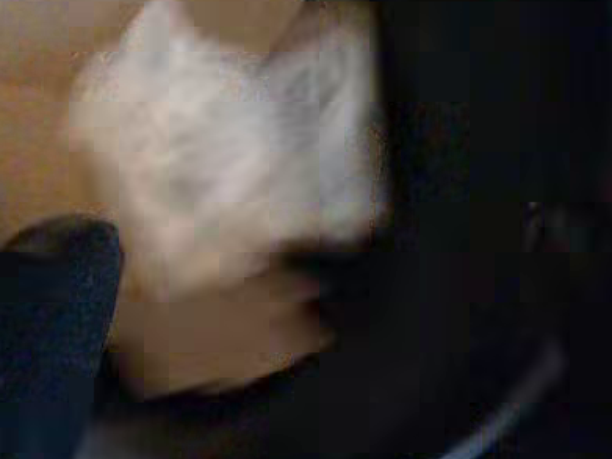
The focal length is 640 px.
Where in the image do you see the tissue, and how far from the camera (in cm)? Don't guess: give "null" if it isn't shown. 223,151, 34.9 centimeters
What's the camera's distance to pixel 595,306? About 8.4 centimeters.
Estimate how far from the lens pixel 93,8 is. About 28.6 centimeters.
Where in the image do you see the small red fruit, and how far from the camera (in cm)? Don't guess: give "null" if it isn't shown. null
